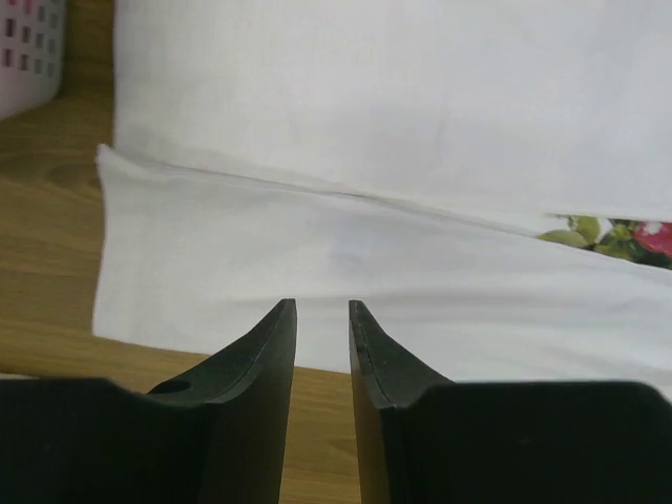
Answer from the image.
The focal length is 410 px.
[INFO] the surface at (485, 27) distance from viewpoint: 20.8 cm
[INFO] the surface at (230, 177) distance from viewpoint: 22.4 cm
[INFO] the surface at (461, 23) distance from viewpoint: 20.8 cm
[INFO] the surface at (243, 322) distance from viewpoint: 24.5 cm
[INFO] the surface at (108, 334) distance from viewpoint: 24.6 cm
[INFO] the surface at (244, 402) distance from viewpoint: 6.9 cm
